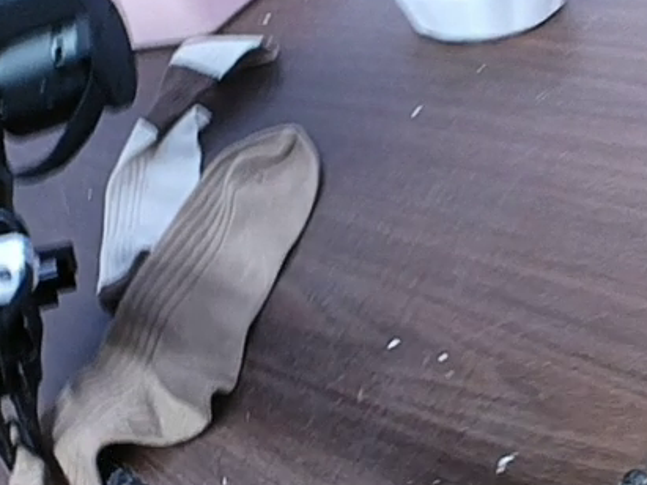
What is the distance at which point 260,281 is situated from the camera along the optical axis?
10.30 inches

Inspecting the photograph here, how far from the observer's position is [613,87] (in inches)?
10.21

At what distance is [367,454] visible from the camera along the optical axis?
7.26 inches

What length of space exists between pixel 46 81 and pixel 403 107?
0.201 meters

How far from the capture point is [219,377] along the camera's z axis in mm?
232

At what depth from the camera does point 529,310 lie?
19.7 cm

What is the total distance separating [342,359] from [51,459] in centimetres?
15.4

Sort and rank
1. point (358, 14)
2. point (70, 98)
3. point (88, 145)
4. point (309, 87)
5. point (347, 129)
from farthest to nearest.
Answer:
point (88, 145) → point (358, 14) → point (309, 87) → point (347, 129) → point (70, 98)

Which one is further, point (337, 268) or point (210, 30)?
point (210, 30)

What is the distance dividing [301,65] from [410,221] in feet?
0.657

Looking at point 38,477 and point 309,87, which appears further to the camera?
point 309,87

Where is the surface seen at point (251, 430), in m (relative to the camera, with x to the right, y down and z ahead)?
(-0.030, 0.077, 0.208)

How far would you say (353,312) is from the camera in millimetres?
229

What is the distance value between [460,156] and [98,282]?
0.226m

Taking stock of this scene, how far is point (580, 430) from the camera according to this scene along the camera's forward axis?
15.9 centimetres

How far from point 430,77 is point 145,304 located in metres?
0.220

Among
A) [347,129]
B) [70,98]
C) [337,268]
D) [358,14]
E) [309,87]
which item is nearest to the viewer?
[70,98]

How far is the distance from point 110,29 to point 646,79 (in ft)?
0.918

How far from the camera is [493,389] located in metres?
0.182

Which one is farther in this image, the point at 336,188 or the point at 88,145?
the point at 88,145

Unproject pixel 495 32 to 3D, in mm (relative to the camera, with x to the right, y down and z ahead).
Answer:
(111, -139, 320)

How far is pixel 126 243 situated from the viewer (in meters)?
0.311

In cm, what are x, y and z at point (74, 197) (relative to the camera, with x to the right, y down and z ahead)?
(-20.1, -3.5, 39.8)
